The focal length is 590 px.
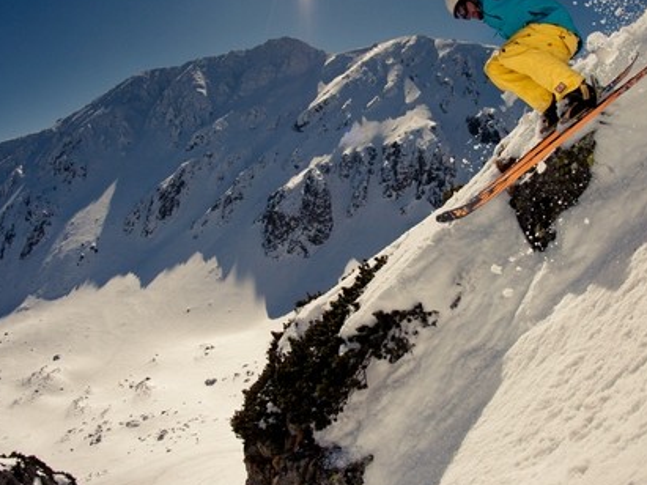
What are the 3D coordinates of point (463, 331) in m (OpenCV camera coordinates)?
(2.94, 1.85, 11.99)

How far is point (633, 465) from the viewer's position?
553 cm

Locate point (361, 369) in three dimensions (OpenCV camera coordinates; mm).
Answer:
(863, 2780, 12827)

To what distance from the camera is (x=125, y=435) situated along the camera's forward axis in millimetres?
63176

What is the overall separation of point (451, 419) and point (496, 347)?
63.5 inches

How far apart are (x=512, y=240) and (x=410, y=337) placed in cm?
310

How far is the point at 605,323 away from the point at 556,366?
98 centimetres

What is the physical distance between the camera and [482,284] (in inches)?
485

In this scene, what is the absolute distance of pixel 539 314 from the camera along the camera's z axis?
1050 cm

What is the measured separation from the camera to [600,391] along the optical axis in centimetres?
715

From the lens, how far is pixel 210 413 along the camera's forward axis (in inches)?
2437

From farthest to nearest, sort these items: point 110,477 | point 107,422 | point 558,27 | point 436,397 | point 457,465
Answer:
point 107,422 → point 110,477 → point 436,397 → point 457,465 → point 558,27

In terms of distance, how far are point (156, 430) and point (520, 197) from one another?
189ft

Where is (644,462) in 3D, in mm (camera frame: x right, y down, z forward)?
(3095, 2114, 5411)

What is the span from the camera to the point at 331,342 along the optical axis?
13.8 metres

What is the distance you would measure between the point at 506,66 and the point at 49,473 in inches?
1019

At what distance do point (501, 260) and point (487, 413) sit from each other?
12.6 ft

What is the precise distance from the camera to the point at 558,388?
8.17m

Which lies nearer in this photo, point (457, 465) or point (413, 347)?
point (457, 465)

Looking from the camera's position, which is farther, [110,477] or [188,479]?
[110,477]

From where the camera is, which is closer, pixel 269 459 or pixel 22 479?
pixel 269 459

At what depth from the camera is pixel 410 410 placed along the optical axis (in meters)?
11.6

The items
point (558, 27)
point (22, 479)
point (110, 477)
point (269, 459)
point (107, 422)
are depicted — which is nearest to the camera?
point (558, 27)
